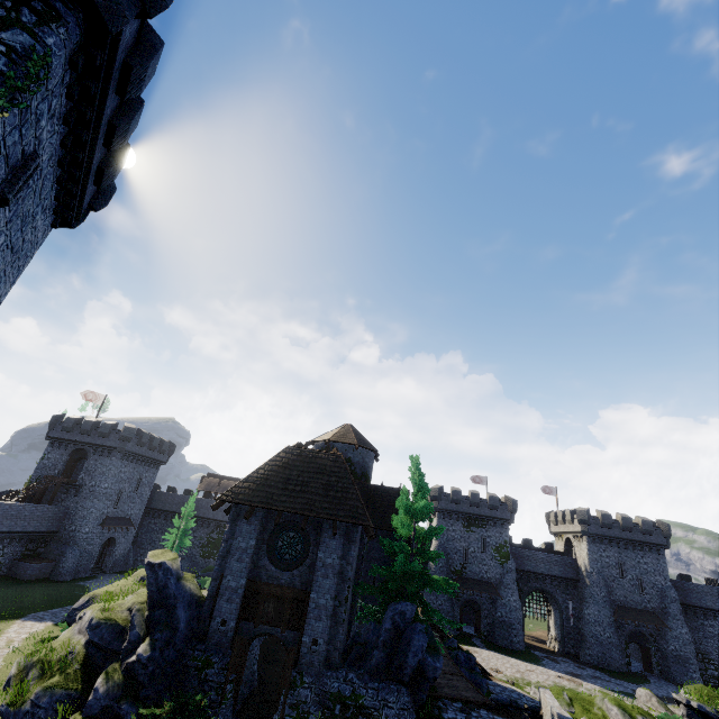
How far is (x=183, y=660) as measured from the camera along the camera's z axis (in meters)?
14.0

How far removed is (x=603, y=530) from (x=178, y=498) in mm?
61219

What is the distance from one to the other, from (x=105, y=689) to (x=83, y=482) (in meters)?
40.2

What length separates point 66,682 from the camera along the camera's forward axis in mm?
12828

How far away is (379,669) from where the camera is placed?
1390cm

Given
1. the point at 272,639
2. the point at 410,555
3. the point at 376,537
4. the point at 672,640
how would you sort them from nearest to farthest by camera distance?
the point at 410,555 < the point at 272,639 < the point at 376,537 < the point at 672,640

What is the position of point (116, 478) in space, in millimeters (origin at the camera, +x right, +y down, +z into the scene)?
(-30551, 14887, 45156)

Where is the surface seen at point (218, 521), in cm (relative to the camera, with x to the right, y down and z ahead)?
(-2113, 2433, 5388)

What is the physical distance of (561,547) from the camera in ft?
179

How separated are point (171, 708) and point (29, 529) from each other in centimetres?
3963

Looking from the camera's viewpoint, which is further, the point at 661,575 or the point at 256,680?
the point at 661,575

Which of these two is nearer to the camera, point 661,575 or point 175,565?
point 175,565

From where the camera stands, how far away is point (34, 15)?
7.47 m

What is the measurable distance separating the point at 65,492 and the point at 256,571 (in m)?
41.8

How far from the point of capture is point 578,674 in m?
36.9

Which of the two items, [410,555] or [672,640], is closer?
[410,555]

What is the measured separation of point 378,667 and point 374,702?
1001 mm

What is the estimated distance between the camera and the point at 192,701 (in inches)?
478

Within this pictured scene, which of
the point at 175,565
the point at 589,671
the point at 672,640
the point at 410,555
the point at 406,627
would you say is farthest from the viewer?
the point at 672,640

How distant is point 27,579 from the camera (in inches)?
1433

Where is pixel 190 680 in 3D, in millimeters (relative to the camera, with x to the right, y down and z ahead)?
(-6393, 12128, 13594)

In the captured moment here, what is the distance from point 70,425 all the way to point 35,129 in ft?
161

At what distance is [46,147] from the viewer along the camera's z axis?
9914mm
